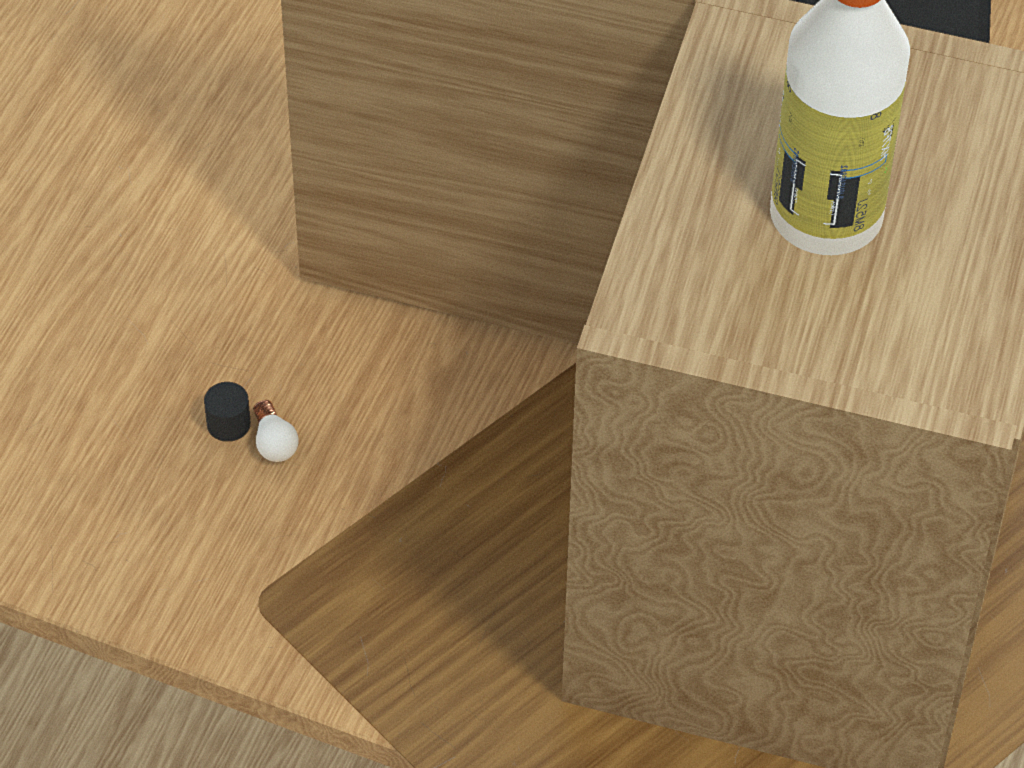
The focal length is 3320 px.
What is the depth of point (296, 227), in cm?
229.8
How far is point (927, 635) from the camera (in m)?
1.97
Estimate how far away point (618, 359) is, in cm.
183.4
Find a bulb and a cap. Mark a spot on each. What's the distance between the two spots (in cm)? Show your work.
Bulb: pixel (274, 433), depth ≈ 223.7 cm
Cap: pixel (227, 411), depth ≈ 224.6 cm
Gap across the image ≈ 3.6 cm
Depth gap = 224.6 - 223.7 = 0.9 cm
Straight-line distance = sqrt(gap across the image^2 + depth gap^2) = sqrt(3.6^2 + 0.9^2) = 3.7 cm
